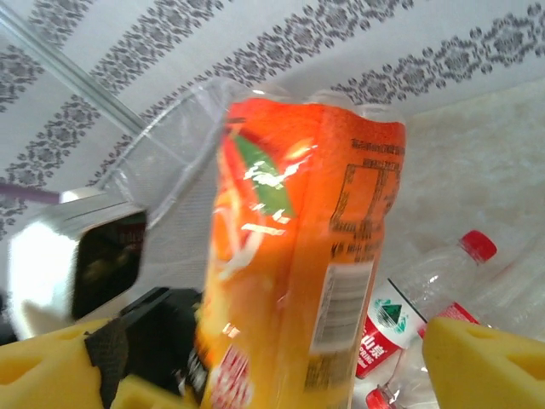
I need the approach-axis distance from the fingertips to the bottle near (421, 290). (Unit: centimeters) No need to be exact. Reply in plain English.
For the fingertips to be even with the bottle near (421, 290), the arm must advance 20 centimetres.

